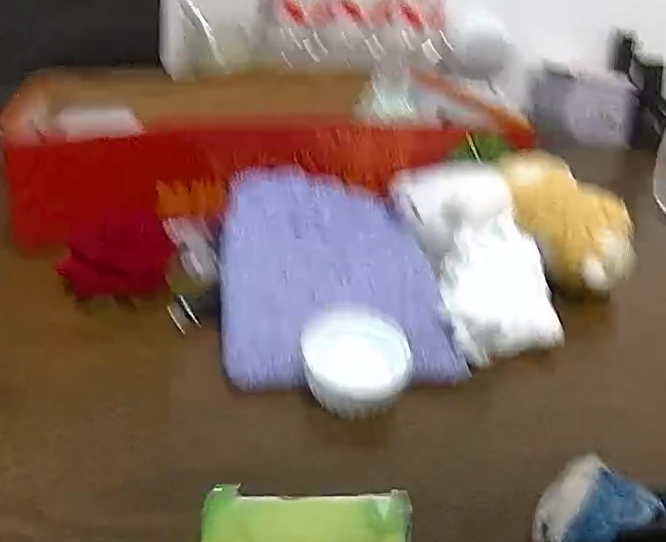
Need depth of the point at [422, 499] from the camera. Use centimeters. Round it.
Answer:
Depth: 22 centimeters.
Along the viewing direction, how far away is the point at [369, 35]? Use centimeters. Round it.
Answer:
Estimated at 71 centimeters.
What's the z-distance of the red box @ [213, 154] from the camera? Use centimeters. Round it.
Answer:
Its depth is about 39 centimeters.
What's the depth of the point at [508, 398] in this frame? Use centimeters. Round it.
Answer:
About 28 centimeters from the camera.
